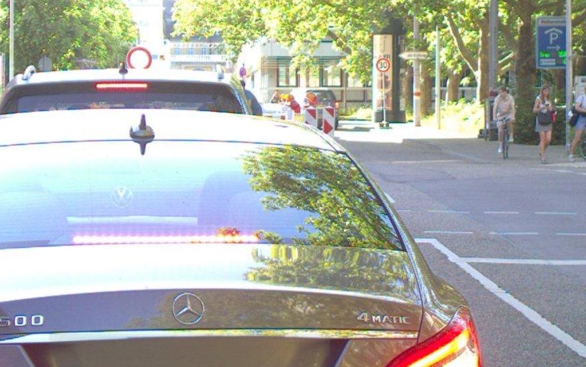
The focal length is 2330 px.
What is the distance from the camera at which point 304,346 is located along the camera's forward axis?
5.74 meters

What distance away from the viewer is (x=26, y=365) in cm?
566

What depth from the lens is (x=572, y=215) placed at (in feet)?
92.3

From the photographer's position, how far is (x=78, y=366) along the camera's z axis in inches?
224

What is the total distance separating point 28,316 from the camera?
223 inches

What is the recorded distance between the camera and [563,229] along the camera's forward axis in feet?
83.5
